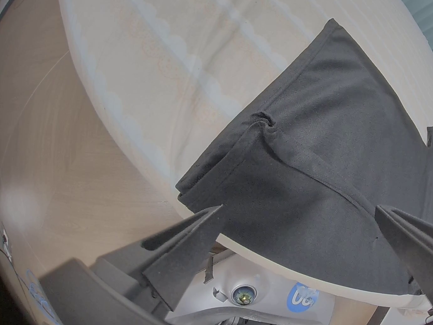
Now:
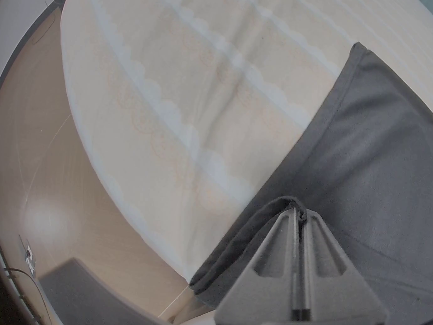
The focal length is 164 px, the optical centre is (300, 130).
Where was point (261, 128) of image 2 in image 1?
[250, 64]
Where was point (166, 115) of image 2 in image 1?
[174, 45]
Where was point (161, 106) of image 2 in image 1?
[170, 38]
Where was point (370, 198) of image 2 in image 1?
[331, 133]
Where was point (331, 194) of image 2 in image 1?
[300, 121]
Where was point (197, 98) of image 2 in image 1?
[201, 36]
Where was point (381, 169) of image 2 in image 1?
[341, 113]
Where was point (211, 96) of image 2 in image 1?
[213, 36]
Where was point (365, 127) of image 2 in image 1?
[330, 80]
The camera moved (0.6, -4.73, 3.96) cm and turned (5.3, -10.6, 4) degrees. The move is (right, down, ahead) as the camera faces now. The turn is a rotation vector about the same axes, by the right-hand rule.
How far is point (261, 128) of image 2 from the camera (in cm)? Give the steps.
Match in image 1: (250, 64)
Lens distortion: too large to triangulate
Depth: about 13.0 cm
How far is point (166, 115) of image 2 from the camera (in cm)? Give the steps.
Match in image 1: (174, 45)
Lens distortion: too large to triangulate
Depth: about 10.4 cm
